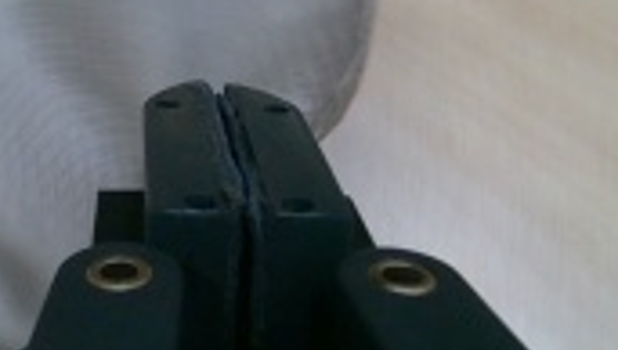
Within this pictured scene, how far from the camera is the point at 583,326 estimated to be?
163 mm

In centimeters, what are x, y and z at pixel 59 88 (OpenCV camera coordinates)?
(-4.6, -1.6, 13.9)

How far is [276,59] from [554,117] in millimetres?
61

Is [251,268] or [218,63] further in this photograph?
[218,63]

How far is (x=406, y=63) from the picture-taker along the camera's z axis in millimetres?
179

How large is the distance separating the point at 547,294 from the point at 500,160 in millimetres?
28

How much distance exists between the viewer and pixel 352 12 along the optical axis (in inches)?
7.10

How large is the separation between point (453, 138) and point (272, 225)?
102 millimetres

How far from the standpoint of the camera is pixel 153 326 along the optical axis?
0.203 feet

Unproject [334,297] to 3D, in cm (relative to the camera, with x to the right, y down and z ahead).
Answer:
(0.2, 1.1, 7.5)

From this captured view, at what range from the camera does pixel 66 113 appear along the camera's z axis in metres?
0.136

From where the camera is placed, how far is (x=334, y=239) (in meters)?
0.080

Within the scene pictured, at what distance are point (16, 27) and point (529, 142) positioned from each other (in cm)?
10.8

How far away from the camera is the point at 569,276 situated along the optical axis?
16.6 centimetres

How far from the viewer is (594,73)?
0.614 feet

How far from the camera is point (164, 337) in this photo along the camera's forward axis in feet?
0.200

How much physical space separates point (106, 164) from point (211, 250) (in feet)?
0.206

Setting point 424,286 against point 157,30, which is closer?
point 424,286

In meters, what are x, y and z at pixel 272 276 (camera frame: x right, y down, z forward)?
(-0.004, 0.010, 0.078)

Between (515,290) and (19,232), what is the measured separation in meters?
0.094
